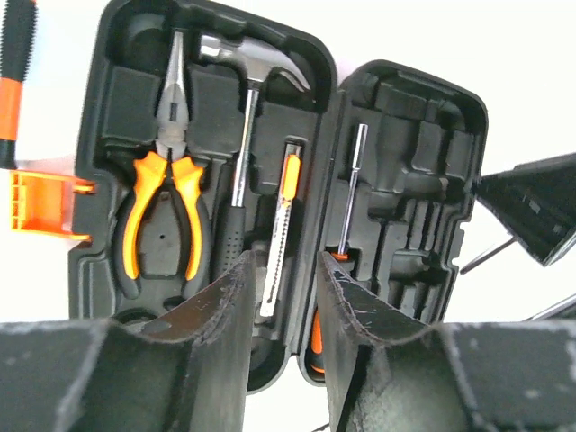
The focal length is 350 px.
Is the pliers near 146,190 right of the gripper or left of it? Left, as far as I can tell.
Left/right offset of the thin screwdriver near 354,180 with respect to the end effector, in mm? My estimate is 50 mm to the right.
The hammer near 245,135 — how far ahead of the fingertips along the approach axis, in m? Close to 0.101 m.
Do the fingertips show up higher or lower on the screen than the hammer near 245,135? The fingertips are lower in the camera image.
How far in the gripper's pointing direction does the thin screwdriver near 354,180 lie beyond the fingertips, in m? 0.108 m forward.
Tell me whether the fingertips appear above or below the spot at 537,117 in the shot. The fingertips appear below the spot at 537,117 in the shot.
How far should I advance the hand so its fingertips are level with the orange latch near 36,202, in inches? I'd say 2.2 in.
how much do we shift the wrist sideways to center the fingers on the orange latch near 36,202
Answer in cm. 14.6 cm to the left or so.
